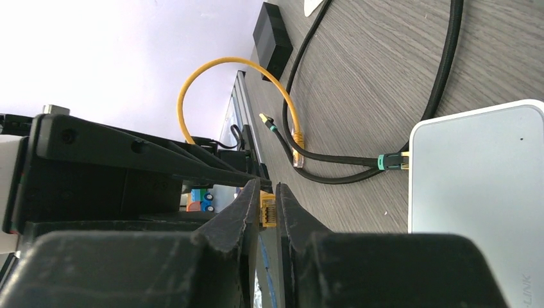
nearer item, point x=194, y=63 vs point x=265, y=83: point x=265, y=83
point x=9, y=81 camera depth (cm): 61.7
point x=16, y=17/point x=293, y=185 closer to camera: point x=293, y=185
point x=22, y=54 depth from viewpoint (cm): 58.6
